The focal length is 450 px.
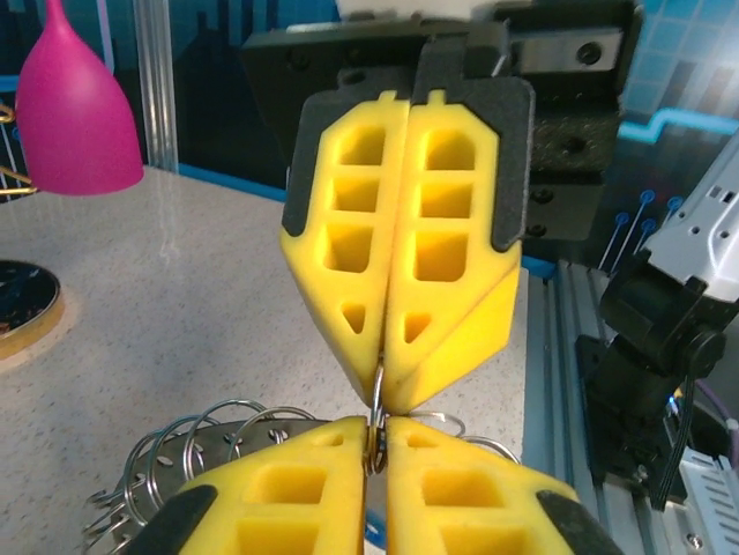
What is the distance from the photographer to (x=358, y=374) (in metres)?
0.09

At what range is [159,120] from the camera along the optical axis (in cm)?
79.4

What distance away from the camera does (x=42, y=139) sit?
0.33m

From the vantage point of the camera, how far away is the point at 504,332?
98 millimetres

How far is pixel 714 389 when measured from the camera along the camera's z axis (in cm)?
49.7

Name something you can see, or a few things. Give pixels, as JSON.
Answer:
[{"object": "keyring", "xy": [378, 405]}]

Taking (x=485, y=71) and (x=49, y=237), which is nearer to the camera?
(x=485, y=71)

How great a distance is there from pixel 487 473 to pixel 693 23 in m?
0.68

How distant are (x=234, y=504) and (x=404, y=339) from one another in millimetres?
41

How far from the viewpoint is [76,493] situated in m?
0.29

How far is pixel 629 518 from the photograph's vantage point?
329 mm

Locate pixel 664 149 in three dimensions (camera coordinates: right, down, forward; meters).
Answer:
(0.395, -0.170, 0.596)

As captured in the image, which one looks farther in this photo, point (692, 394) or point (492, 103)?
point (692, 394)

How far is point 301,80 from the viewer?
123mm

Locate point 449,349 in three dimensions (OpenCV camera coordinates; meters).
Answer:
(0.016, 0.014, 0.088)

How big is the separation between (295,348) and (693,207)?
1.171 ft

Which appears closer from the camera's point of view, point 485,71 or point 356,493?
point 356,493

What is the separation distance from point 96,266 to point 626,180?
69.3 cm
